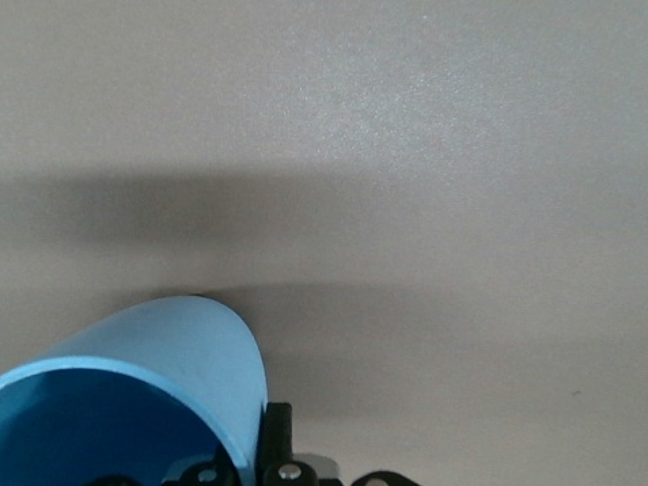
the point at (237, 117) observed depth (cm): 20.2
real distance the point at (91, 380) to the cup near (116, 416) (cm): 1.8
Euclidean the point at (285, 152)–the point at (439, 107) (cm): 6.2
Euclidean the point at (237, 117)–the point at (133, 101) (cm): 4.0
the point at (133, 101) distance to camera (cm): 19.9
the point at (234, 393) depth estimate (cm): 13.8
